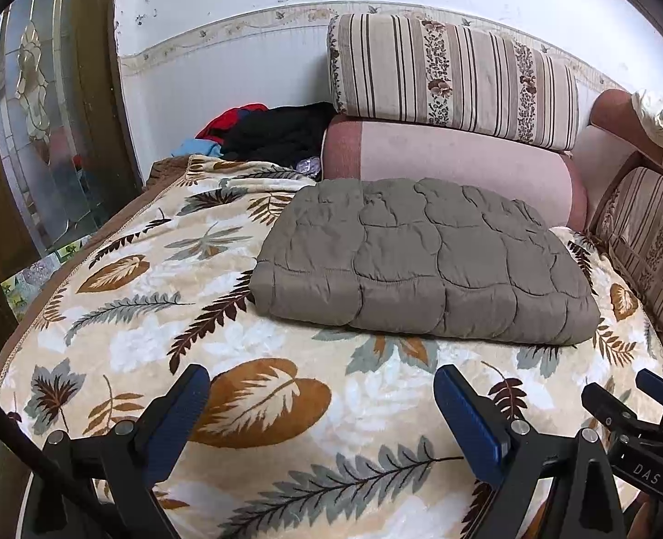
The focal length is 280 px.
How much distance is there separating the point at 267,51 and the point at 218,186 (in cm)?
54.1

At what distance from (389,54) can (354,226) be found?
525 millimetres

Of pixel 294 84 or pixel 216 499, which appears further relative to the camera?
pixel 294 84

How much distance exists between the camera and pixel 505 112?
577mm

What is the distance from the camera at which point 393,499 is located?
190 millimetres

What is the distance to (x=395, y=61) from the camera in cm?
55.3

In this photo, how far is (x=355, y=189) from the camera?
1.540ft

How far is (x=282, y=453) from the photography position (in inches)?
8.96

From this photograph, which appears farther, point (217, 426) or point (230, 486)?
point (217, 426)

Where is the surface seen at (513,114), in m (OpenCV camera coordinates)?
(0.506, -0.439, 0.574)

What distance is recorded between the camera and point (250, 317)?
369 mm

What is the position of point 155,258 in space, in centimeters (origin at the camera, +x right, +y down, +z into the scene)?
(-34.6, -2.7, 47.7)

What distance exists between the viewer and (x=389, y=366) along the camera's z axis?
318 mm

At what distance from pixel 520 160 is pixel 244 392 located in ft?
2.690

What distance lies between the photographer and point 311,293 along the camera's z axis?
12.33 inches

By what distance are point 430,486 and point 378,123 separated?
0.745 metres

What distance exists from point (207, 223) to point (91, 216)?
2.300 feet

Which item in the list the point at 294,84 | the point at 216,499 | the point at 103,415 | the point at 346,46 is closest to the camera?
the point at 216,499

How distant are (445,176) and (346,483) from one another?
26.10 inches

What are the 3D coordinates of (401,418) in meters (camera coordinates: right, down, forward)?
(0.075, 0.155, 0.261)

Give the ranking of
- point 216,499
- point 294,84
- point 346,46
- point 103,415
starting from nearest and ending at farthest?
point 216,499 → point 103,415 → point 346,46 → point 294,84

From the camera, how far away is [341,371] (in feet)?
1.027

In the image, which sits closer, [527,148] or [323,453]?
[323,453]
